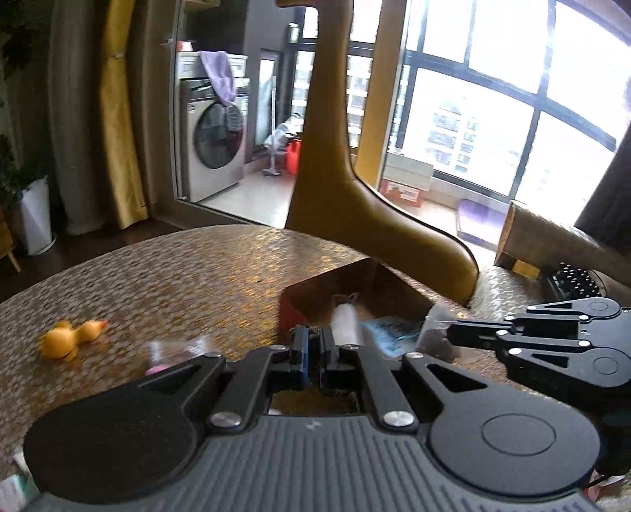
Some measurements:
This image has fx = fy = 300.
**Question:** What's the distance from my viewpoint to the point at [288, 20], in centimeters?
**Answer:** approx. 190.5 centimeters

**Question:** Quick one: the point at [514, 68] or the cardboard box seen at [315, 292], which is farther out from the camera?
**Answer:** the point at [514, 68]

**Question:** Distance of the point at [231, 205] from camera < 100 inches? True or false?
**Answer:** true

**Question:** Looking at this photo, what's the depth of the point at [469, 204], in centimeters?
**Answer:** approx. 223.3 centimeters

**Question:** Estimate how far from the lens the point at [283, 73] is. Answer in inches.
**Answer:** approx. 88.0 inches

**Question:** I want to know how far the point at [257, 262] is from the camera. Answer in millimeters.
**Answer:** approx. 522 millimeters

